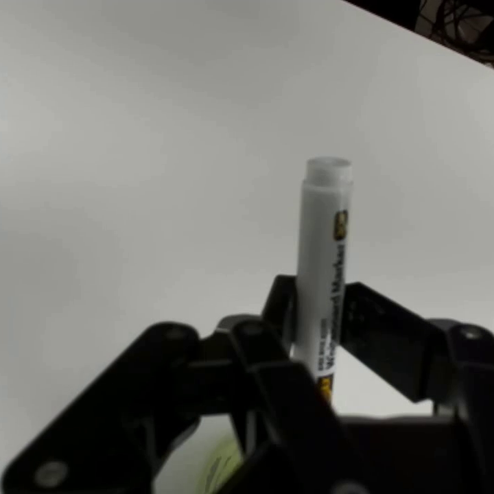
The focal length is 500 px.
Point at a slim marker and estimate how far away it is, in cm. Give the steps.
Pixel: (322, 261)
Edge pixels: (296, 275), (344, 279)
Span in the image = √((344 − 296)² + (279 − 275)²) = 48 px
True span ≈ 1.4 cm
Distance = focal length × true span ÷ span in the image = 500 × 1.4 ÷ 48 = 14.6 cm
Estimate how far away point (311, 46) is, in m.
0.413
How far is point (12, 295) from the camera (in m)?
0.308
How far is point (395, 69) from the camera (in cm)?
41.9
